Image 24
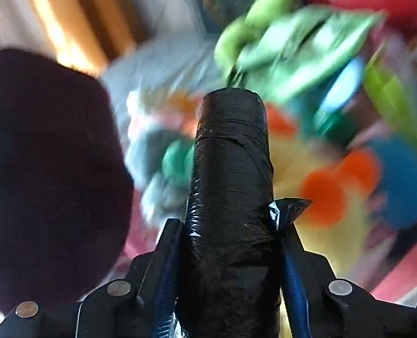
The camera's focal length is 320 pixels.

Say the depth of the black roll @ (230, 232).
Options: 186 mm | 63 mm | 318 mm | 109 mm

109 mm

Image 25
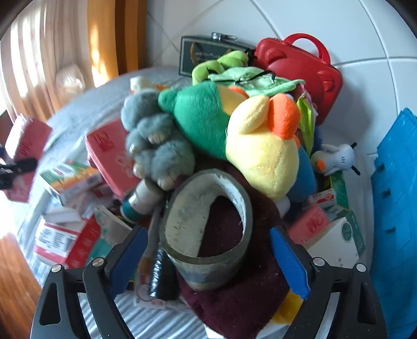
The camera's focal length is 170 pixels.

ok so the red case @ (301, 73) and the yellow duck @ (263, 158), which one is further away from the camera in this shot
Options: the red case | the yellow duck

the red case

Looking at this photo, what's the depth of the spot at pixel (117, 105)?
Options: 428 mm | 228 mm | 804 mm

428 mm

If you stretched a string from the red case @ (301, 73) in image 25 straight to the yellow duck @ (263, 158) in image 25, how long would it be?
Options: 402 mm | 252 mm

402 mm

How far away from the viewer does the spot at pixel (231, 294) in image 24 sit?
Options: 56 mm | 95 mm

95 mm

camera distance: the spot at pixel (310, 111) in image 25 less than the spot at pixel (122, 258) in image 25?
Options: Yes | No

No

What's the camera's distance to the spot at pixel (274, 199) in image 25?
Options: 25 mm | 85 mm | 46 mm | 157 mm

157 mm

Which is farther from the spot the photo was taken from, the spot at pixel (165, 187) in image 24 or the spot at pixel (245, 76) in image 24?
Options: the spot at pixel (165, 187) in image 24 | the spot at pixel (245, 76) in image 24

the spot at pixel (245, 76) in image 24

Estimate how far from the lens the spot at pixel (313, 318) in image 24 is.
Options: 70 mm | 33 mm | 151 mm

70 mm

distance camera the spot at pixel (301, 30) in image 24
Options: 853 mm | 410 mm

410 mm

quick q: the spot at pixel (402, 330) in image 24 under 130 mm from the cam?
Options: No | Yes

Yes

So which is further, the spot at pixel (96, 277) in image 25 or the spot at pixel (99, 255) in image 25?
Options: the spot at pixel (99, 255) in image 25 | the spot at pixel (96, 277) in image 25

the spot at pixel (99, 255) in image 25

